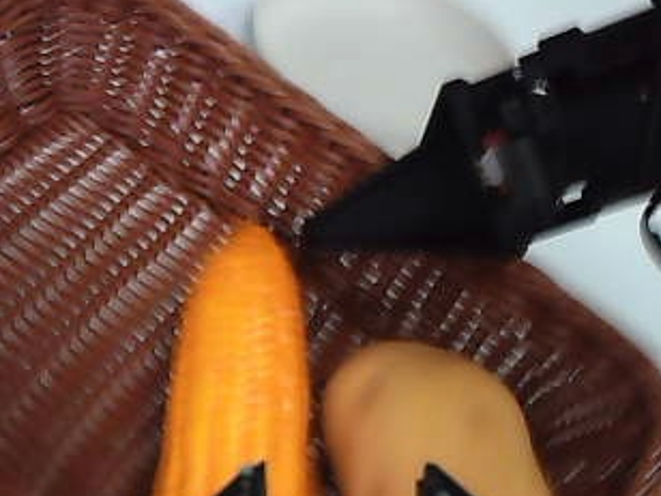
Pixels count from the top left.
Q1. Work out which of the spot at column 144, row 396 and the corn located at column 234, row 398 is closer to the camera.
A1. The corn located at column 234, row 398

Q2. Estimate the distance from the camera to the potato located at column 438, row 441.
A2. 326 mm

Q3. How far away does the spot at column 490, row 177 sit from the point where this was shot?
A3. 309 mm

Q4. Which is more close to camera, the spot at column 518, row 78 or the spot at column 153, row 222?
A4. The spot at column 518, row 78

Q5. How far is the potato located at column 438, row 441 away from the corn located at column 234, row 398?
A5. 71 mm

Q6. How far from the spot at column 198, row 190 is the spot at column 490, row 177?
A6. 172 mm

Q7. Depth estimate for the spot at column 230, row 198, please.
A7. 435 mm

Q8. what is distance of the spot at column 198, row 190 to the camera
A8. 441 mm

